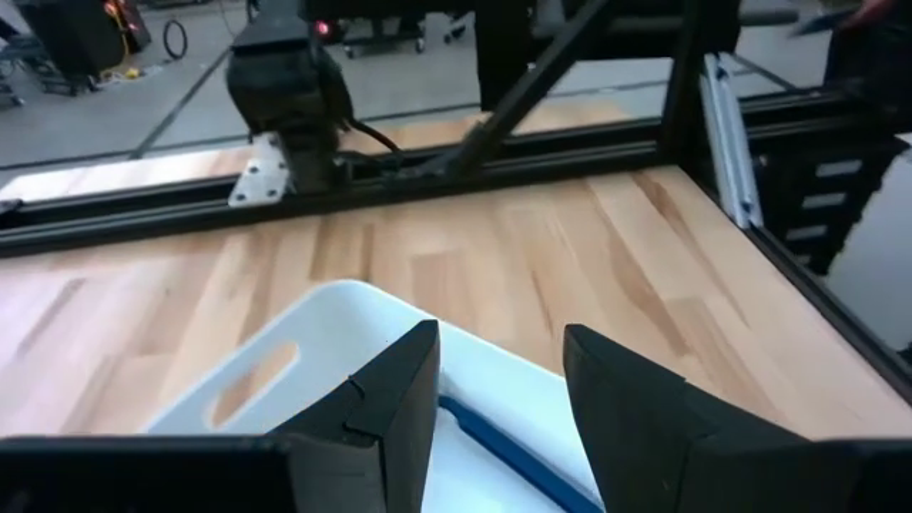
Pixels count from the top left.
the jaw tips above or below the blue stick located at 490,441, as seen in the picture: above
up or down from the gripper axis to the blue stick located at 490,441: down
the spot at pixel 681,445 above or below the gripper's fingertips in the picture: below
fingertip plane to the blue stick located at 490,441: 3.9 inches
